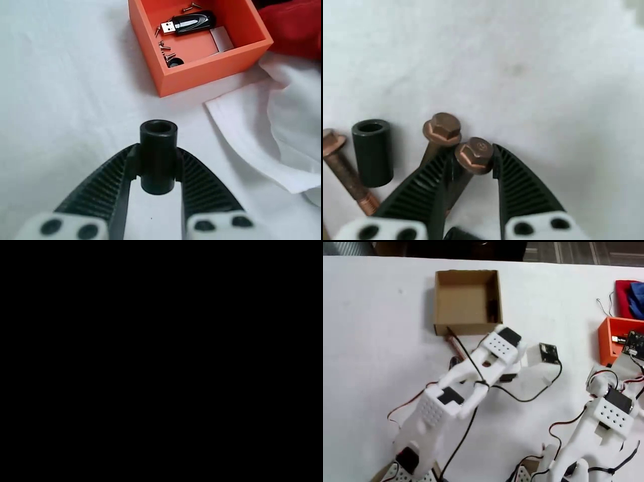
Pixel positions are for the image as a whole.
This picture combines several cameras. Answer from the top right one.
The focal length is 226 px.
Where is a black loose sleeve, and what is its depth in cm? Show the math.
Position in the image: (371, 153)
Opposite edges: (370, 119), (374, 187)
Span in the image = sqrt((374 - 370)**2 + (187 - 119)**2) = 68 px
Real span ~ 4.1 cm
Distance from the camera = focal length * real span / span in the image = 226 * 4.1 / 68 = 13.6 cm
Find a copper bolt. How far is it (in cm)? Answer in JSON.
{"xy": [473, 159], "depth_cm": 11.7}
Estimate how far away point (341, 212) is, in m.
0.178
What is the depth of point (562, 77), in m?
0.128
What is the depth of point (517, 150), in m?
0.148
